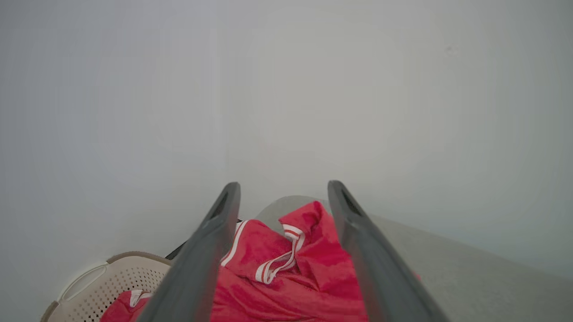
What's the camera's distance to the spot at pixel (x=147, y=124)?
Approximately 51.1 centimetres.
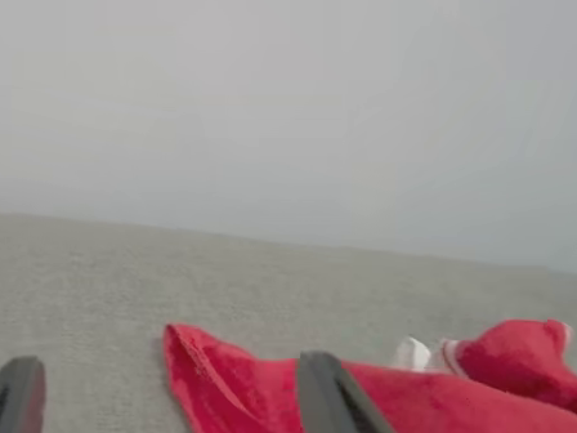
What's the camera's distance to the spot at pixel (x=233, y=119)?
Approximately 57.6 centimetres.
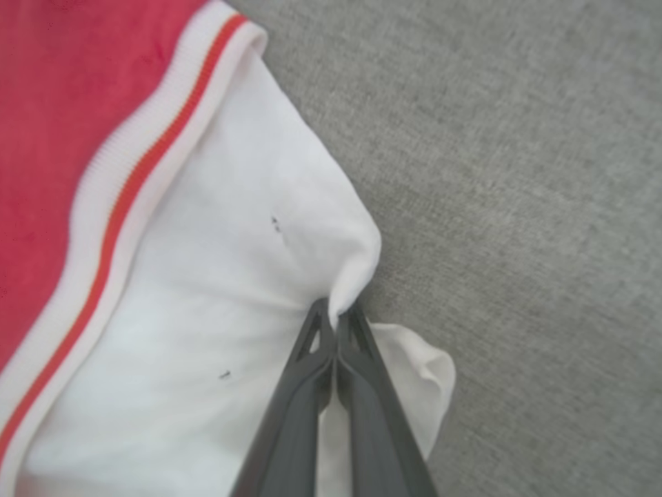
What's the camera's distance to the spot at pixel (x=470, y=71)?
Approximately 8.0 centimetres.
